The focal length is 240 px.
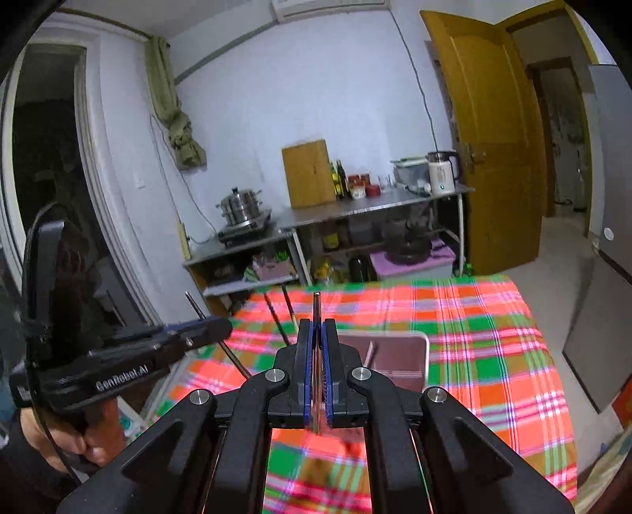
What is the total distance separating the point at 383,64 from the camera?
4.033 feet

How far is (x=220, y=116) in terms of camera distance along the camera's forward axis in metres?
1.446

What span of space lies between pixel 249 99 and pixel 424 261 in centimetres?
162.4

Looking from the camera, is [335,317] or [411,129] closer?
[335,317]

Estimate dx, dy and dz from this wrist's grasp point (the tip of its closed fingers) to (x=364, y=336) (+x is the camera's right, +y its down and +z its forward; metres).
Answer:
(0.063, 0.054, 0.167)

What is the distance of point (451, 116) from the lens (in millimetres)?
1339

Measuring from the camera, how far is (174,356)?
0.121 metres

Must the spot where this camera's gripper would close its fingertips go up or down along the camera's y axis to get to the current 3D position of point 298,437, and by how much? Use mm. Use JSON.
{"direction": "down", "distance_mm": 226}

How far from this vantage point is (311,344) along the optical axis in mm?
97

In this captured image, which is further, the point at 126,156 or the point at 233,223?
the point at 233,223

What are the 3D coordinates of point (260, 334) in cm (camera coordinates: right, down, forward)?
(-12.8, 16.3, 55.3)

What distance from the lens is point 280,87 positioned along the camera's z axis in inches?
53.71

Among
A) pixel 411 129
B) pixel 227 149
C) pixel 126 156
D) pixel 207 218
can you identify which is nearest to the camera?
pixel 126 156

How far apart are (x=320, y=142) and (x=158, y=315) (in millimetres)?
1494

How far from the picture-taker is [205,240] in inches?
66.22

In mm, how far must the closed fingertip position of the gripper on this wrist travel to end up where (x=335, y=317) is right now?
443

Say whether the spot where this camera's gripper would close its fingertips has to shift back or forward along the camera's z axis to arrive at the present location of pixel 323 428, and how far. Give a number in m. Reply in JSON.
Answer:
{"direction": "forward", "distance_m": 0.169}

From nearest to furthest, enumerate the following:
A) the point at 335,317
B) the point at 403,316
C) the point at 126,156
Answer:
the point at 403,316 → the point at 335,317 → the point at 126,156

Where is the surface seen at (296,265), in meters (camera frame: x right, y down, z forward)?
(-0.103, 0.001, 1.426)

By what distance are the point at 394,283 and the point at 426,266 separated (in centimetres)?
87.7

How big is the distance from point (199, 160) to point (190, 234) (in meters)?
0.559

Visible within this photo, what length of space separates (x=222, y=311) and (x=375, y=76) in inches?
79.90

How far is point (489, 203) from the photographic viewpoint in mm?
1273

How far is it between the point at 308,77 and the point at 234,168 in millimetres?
864

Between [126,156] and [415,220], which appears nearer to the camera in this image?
[126,156]

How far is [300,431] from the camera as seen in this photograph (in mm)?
314

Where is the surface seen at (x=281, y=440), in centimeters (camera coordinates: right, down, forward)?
(-5.1, 27.0, 30.4)
